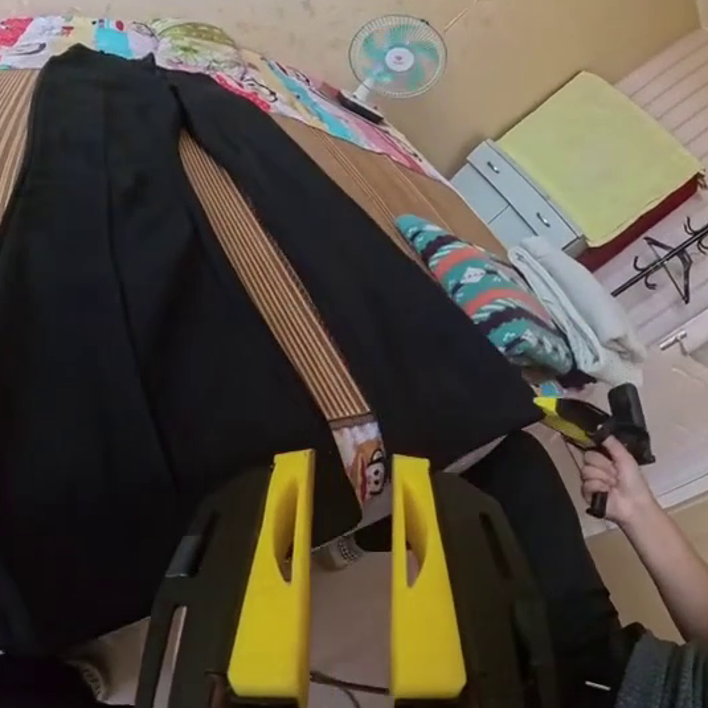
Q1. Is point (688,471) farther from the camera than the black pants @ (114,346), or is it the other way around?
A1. Point (688,471)

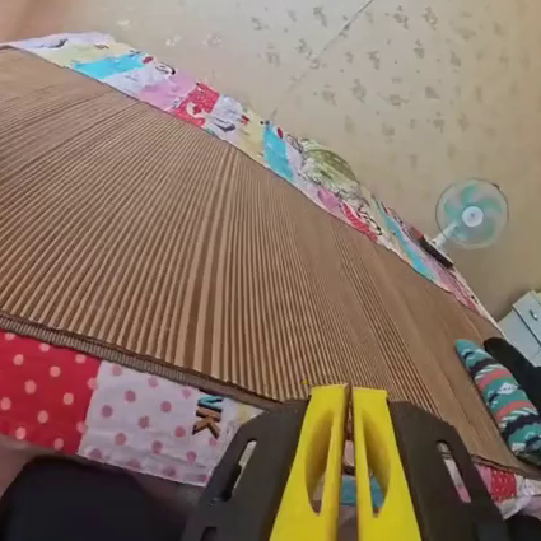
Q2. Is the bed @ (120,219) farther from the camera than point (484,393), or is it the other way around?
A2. Point (484,393)

